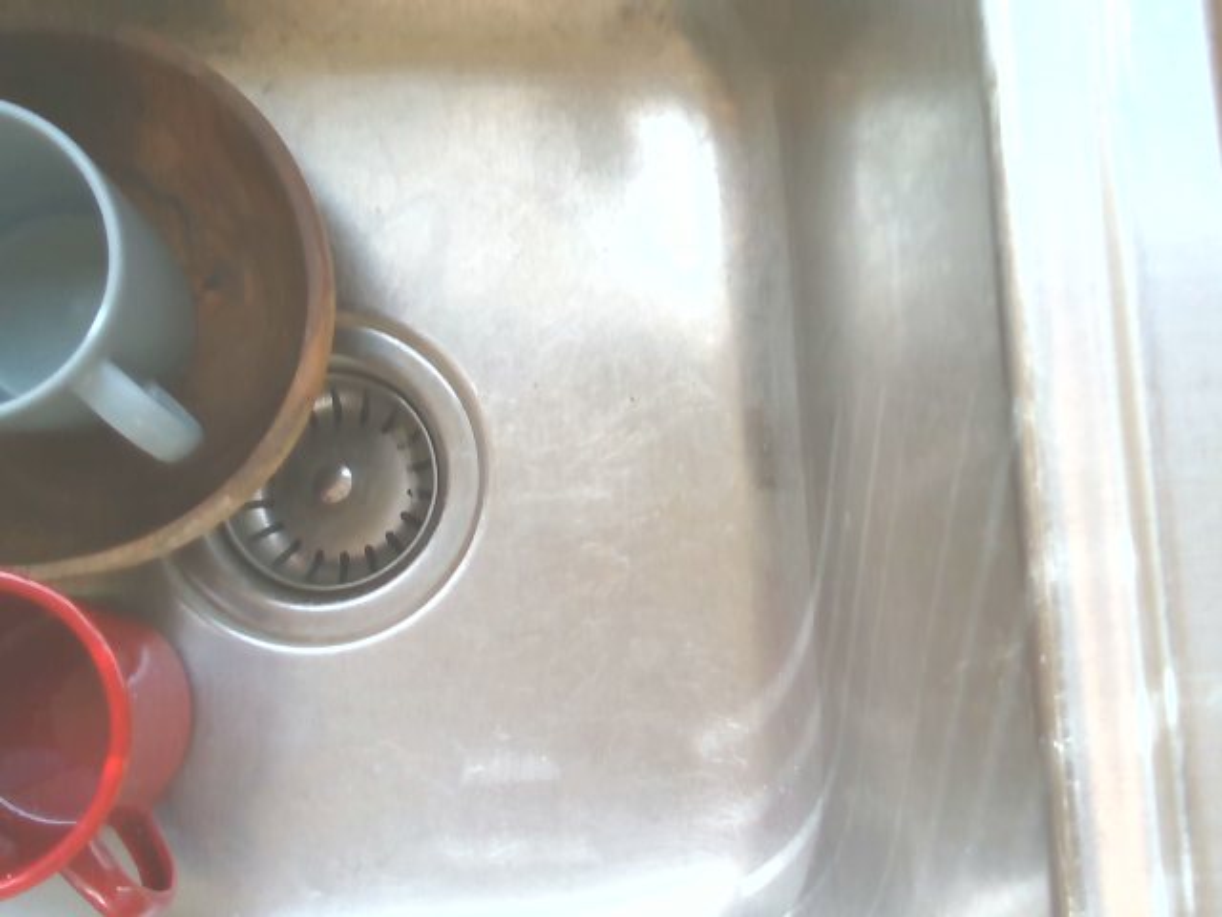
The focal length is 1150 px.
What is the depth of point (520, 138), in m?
0.409
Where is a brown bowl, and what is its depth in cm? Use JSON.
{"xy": [163, 125], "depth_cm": 38.2}
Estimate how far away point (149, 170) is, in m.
0.392
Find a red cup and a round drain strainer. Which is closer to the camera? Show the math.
Red cup: pixel (86, 765), depth: about 36.3 cm
Round drain strainer: pixel (340, 516), depth: about 40.1 cm
Depths: 36.3 < 40.1
Closer: red cup
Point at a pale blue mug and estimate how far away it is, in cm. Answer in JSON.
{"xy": [58, 214], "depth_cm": 37.7}
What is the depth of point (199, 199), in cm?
39.2
